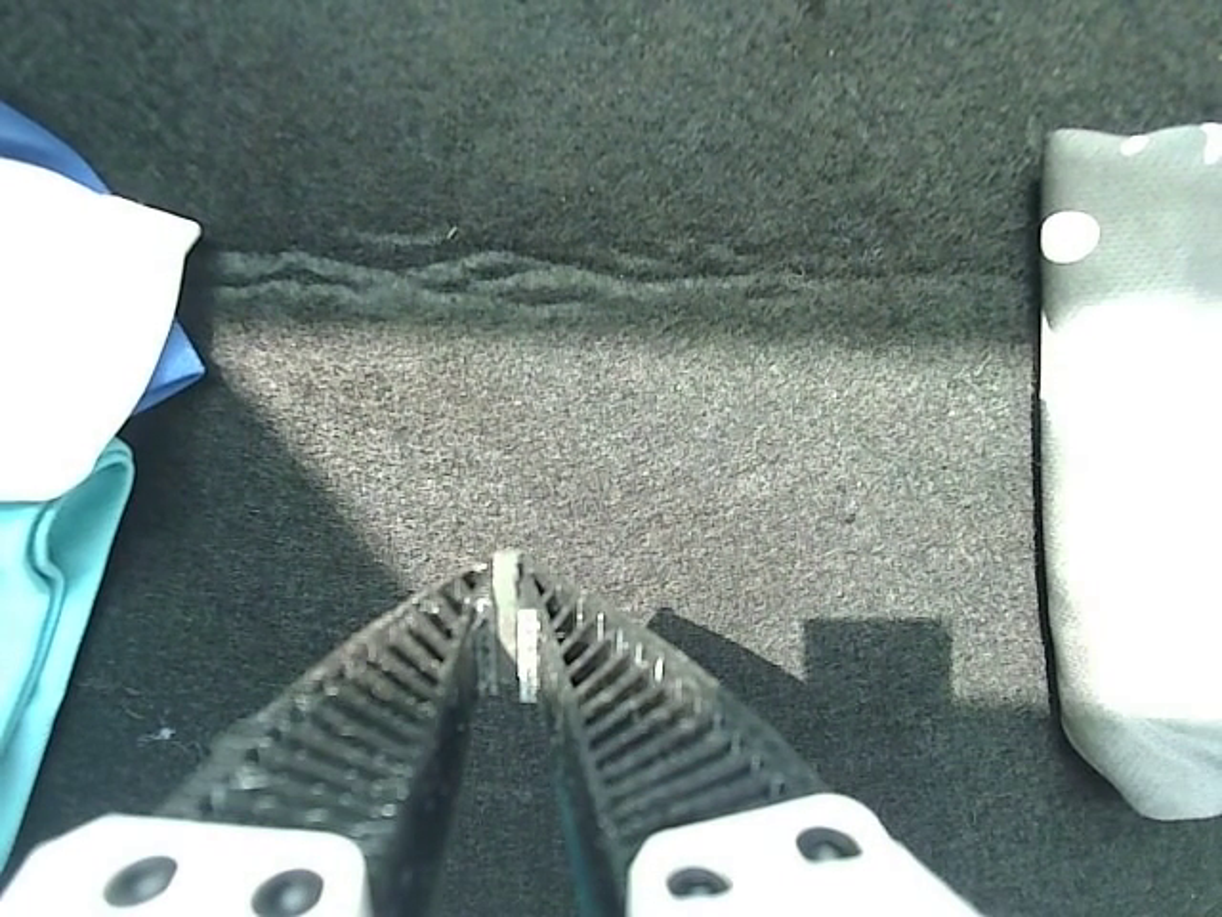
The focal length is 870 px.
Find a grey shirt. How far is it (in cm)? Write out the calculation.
Pixel: (1137, 497)
Edge pixels: (1130, 136), (1130, 805)
Span in pixels = 805 - 136 = 669 px
True span: about 16.3 cm
Distance = focal length * true span / span in pixels = 870 * 16.3 / 669 = 21.2 cm
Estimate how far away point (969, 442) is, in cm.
20.0
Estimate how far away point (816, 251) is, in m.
0.19
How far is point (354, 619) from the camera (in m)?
0.21
